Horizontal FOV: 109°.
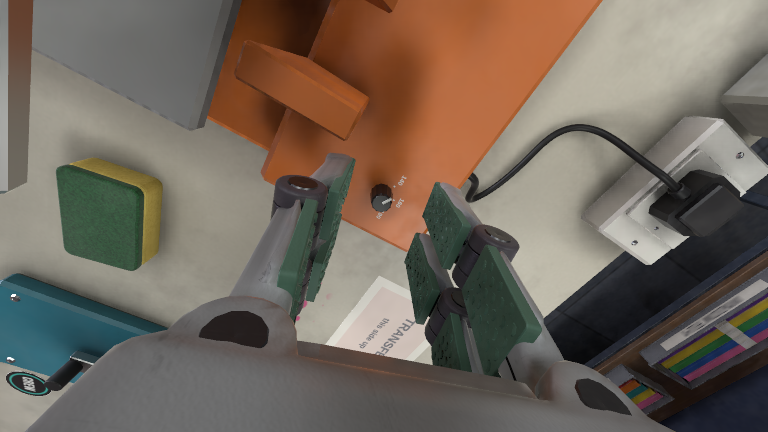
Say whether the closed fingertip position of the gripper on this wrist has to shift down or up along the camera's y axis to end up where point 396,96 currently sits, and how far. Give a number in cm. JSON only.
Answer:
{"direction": "up", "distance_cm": 7.5}

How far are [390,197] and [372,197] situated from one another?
0.011 metres

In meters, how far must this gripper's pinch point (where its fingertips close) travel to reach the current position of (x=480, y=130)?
0.091

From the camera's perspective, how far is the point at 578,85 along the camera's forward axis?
9.19 inches

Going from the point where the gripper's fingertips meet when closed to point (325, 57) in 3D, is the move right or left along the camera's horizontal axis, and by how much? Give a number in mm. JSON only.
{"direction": "left", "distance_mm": 31}

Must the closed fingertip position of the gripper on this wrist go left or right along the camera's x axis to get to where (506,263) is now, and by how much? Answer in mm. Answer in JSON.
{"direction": "right", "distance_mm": 36}

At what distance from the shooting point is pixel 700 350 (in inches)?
41.93

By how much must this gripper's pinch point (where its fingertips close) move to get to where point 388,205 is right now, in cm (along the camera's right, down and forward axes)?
(0.4, -1.3, 3.9)

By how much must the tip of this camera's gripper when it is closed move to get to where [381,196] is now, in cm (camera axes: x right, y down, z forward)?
(-0.1, -1.9, 3.7)

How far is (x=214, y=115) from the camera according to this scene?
207 millimetres

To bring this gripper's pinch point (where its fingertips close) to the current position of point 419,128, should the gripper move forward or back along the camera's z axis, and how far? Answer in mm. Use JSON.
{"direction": "forward", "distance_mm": 37}

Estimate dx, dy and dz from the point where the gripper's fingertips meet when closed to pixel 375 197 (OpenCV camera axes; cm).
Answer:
(-0.4, -1.8, 3.7)

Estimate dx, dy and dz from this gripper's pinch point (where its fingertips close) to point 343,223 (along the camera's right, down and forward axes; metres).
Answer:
(-0.042, 0.001, 0.160)

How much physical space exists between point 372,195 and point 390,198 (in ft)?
0.040

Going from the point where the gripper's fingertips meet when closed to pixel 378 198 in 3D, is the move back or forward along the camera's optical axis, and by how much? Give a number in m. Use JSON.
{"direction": "forward", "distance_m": 0.037}

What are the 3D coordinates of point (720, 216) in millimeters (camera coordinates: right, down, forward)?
(272, 0, 223)

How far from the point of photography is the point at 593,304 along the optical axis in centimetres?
141.0

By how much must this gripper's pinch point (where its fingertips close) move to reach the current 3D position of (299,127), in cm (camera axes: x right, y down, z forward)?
(-5.0, -6.0, 3.6)

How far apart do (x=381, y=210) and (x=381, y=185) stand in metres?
0.017

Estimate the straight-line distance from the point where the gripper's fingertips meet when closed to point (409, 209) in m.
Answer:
0.064
